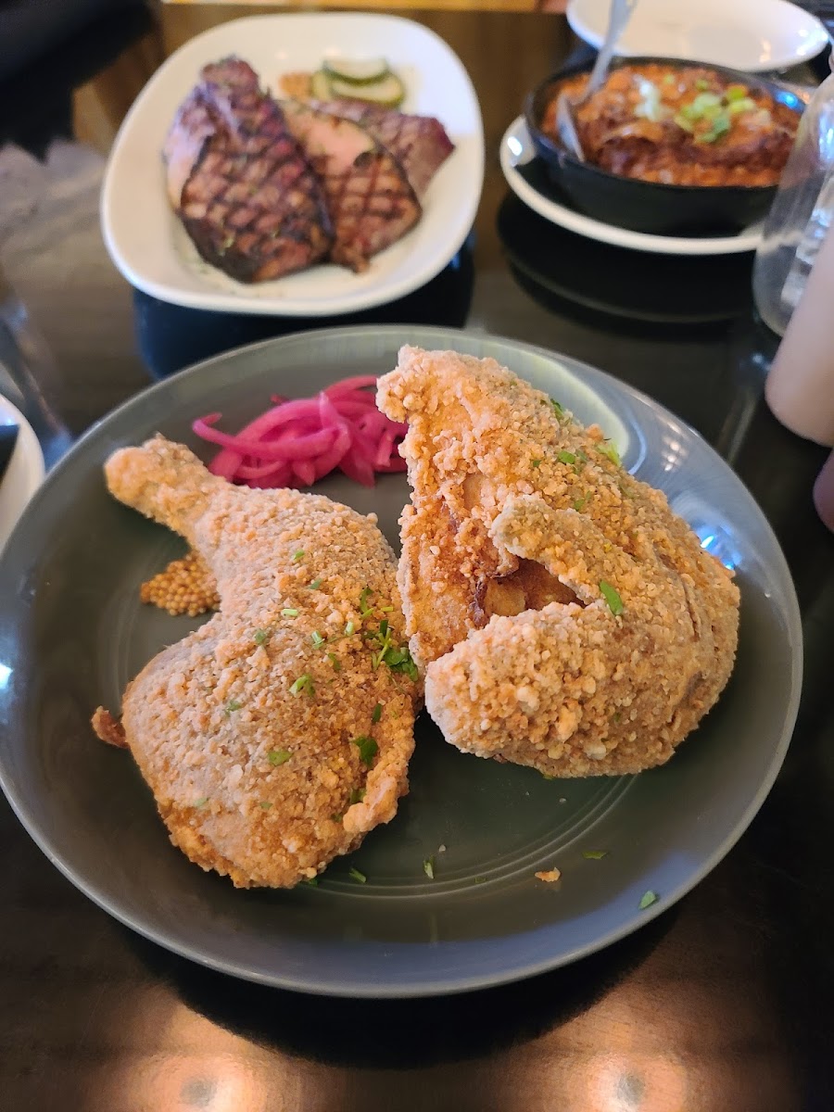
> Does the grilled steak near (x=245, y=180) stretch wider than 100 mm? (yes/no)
No.
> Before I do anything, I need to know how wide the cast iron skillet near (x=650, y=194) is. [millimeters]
Approx. 128 mm.
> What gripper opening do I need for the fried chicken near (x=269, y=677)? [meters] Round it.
Approx. 0.11 m.
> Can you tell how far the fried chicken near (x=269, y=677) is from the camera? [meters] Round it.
Approx. 0.36 m.
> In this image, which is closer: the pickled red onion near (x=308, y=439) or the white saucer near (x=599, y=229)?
The pickled red onion.
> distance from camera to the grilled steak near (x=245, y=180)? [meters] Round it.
Approx. 0.54 m.
